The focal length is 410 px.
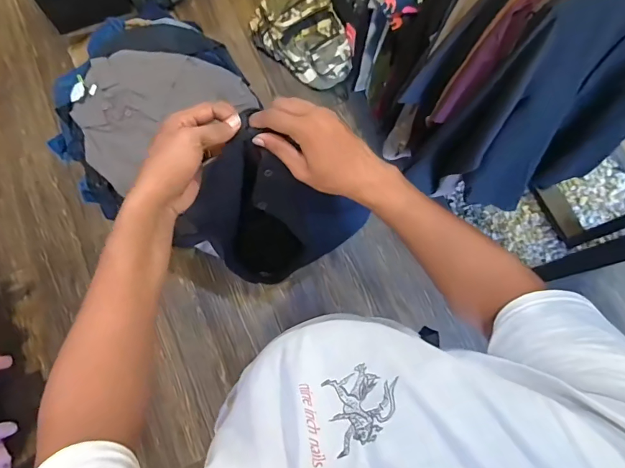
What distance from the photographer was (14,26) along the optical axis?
5.857 ft

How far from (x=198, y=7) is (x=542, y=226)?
1767 millimetres

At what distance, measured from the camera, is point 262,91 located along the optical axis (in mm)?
1763

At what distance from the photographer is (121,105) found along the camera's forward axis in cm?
105.5

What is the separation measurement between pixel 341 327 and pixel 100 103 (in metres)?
0.949

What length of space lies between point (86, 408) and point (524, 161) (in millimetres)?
942

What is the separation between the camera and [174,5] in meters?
1.783

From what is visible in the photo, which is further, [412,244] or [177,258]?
[177,258]

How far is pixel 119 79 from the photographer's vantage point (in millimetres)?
1050

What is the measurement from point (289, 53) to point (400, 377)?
1563 mm

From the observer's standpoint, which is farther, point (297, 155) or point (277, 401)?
point (297, 155)

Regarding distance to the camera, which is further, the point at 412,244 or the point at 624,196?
the point at 624,196

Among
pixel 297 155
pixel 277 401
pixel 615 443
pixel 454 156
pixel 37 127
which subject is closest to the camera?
pixel 615 443

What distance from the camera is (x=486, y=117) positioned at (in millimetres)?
799

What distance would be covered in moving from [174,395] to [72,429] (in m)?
1.175

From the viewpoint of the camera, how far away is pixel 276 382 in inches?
15.77

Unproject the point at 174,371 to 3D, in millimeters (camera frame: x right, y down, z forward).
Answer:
(-487, 487, 1439)

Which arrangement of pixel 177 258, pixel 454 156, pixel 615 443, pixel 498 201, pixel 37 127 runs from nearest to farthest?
pixel 615 443, pixel 454 156, pixel 498 201, pixel 177 258, pixel 37 127

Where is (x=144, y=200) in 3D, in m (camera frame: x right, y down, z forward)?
(-0.157, -0.031, 0.380)

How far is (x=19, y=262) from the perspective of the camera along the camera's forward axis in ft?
5.033

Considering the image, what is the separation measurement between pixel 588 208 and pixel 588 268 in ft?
0.743

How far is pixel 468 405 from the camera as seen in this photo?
28.4cm

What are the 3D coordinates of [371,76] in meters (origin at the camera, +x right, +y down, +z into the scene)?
(0.168, -0.446, 1.151)
